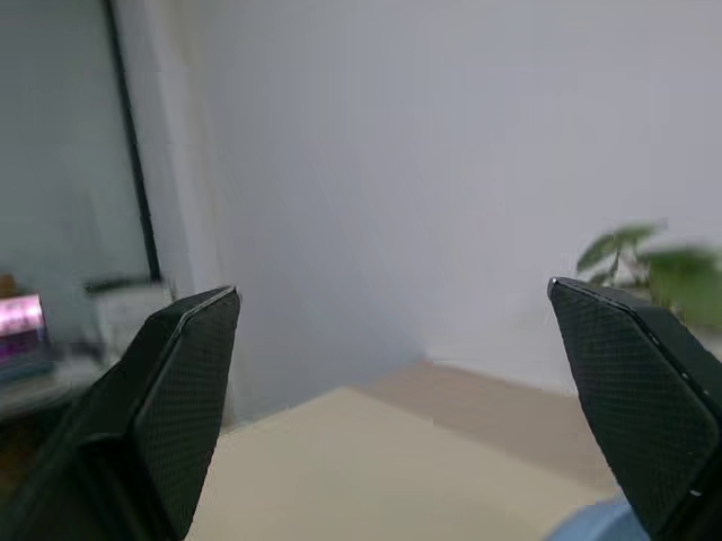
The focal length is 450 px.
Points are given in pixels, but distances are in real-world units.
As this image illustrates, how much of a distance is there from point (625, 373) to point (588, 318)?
0.048 ft

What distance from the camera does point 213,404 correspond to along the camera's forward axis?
0.083 meters

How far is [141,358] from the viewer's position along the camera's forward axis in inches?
2.57

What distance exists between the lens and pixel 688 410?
0.200ft

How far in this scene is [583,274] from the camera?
532 mm

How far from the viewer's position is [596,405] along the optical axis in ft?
0.279

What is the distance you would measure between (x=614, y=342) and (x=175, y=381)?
0.073m

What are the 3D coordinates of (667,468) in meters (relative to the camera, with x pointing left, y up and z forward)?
(-0.047, -0.030, 0.066)

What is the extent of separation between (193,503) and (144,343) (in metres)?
0.028

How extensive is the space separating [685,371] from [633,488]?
2.6cm

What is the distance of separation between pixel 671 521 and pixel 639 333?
28 millimetres

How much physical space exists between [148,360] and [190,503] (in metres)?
0.025

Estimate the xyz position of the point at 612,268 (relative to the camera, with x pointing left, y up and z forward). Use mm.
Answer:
(-295, 2, 506)

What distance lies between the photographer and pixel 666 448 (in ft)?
0.216

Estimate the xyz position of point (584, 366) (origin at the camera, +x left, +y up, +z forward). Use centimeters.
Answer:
(-4.6, -2.0, 8.9)

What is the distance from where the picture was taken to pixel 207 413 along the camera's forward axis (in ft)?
0.260

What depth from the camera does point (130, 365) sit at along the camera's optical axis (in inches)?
2.53

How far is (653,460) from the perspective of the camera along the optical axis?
6.9 cm
